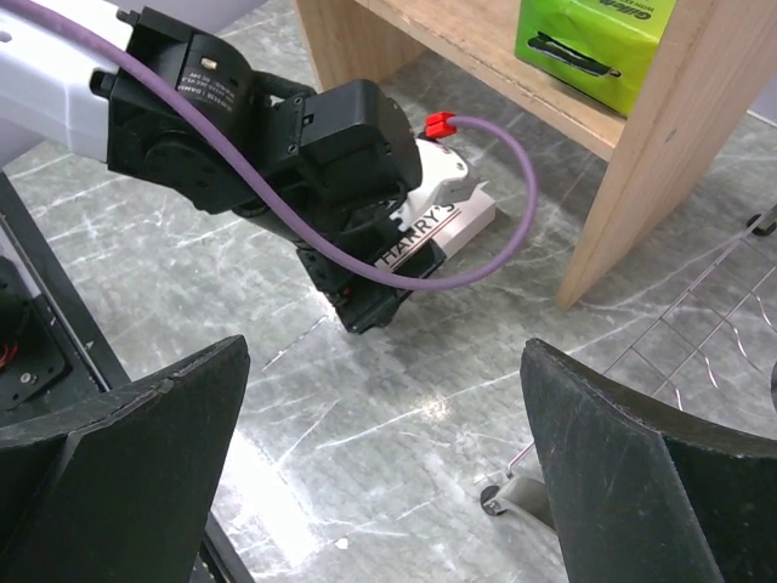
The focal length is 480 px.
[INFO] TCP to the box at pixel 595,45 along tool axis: 195 millimetres
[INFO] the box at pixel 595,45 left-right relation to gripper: right
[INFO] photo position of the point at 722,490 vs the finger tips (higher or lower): lower
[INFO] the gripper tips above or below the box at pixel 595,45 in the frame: below
